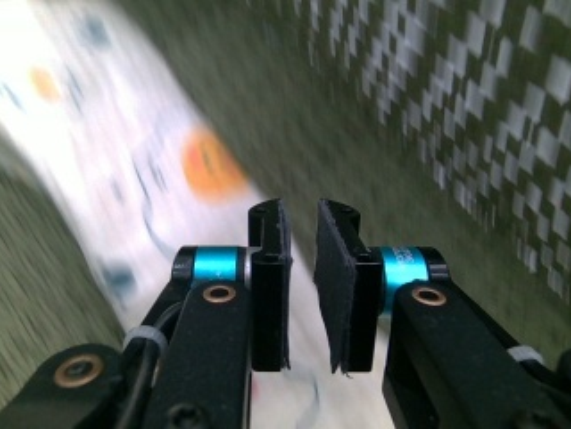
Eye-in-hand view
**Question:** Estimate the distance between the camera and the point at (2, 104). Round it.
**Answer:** 20 cm

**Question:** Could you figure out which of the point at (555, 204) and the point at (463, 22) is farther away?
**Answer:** The point at (555, 204)

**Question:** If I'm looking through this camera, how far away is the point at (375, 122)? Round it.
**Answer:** 19 cm

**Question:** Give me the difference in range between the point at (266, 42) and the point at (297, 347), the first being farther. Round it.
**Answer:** 4 cm

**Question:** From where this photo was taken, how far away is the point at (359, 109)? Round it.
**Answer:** 20 cm

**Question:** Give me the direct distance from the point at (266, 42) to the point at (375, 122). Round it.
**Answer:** 7 cm

